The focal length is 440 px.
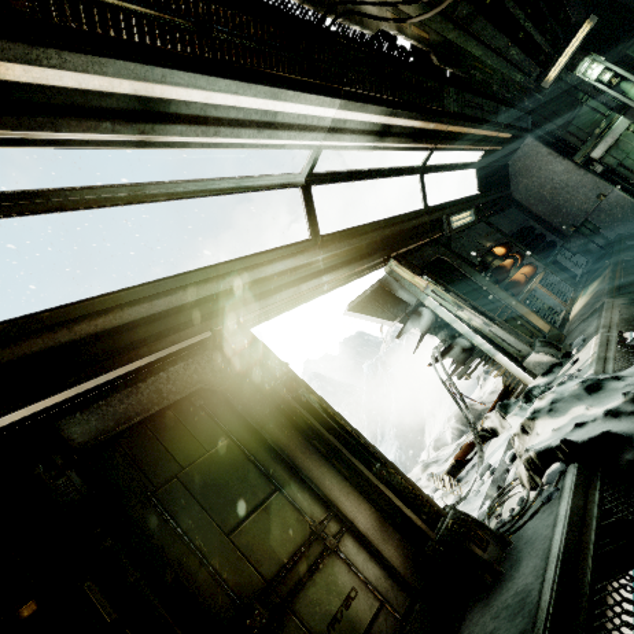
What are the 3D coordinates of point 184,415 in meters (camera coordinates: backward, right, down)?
(-3.14, -0.97, 0.72)

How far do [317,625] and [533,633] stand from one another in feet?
3.75

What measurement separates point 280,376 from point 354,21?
369cm

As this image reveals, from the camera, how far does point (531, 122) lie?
12948mm

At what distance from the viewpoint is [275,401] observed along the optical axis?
3442 mm

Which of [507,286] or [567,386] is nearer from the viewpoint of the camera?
[567,386]

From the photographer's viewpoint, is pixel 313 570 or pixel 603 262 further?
pixel 603 262

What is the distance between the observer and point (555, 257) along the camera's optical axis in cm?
1136

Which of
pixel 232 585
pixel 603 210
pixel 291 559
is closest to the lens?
pixel 232 585

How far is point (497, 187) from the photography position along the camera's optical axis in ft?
40.4

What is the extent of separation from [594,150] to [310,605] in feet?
45.2

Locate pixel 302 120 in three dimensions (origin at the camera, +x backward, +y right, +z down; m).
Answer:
(-4.26, -0.15, -1.87)

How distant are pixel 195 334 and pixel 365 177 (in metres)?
3.71

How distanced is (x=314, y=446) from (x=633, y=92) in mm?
12728

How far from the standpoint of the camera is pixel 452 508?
329 centimetres

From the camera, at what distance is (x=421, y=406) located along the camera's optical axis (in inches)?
767

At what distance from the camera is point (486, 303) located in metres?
7.12

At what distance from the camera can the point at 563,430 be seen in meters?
3.61

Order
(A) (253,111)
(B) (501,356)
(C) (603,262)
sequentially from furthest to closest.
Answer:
(C) (603,262)
(B) (501,356)
(A) (253,111)

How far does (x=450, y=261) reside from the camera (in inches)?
301

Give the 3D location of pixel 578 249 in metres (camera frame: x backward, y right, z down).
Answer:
(-12.23, 7.03, -1.81)

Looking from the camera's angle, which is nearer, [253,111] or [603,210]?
[253,111]

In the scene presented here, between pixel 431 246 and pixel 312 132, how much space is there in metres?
3.88
